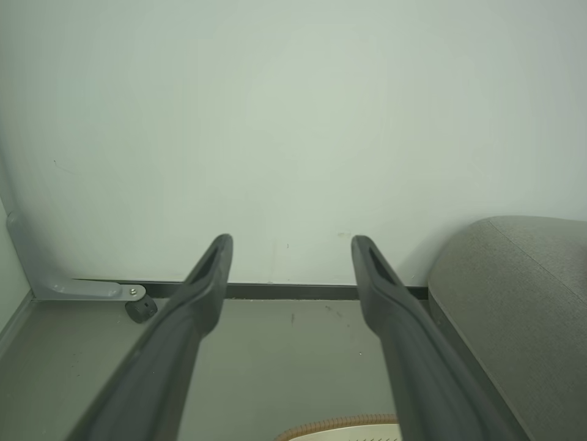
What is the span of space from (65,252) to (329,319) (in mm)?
610

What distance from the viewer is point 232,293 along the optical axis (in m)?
0.72

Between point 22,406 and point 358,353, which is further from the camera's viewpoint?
point 358,353

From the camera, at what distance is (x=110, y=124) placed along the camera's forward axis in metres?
0.49

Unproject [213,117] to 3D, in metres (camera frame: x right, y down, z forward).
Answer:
(-0.136, -0.174, 0.511)

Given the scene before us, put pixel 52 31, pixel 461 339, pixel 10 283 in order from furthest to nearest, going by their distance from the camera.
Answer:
pixel 461 339, pixel 10 283, pixel 52 31

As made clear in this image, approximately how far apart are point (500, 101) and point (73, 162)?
795 mm

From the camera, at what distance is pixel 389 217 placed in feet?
2.22

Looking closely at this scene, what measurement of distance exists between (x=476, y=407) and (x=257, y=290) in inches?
27.51

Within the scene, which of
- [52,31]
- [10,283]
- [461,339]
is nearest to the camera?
[52,31]

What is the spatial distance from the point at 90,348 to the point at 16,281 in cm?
18.3

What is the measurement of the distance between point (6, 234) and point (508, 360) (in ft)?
3.00

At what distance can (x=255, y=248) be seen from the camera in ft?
2.19

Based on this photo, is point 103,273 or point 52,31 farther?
point 103,273

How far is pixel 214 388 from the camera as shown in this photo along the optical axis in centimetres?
54.2

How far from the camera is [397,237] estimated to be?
71.3 cm

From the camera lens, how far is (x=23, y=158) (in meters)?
0.49

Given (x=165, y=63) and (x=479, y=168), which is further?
(x=479, y=168)

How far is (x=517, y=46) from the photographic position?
0.52 metres

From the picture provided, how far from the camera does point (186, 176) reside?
556 millimetres

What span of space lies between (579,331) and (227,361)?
60.5 cm

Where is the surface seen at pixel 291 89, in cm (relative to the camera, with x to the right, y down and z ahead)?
(-0.3, -22.0, 50.5)

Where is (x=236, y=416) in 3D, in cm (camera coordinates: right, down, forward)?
(-10.1, 35.3, 50.7)
